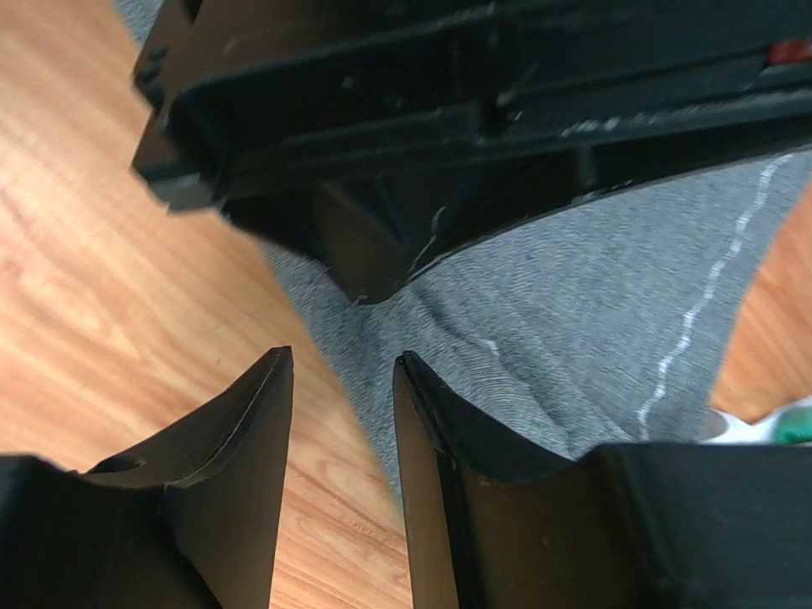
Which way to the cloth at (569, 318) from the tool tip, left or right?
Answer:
Right.
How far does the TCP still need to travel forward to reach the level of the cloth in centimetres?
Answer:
5.0 cm.
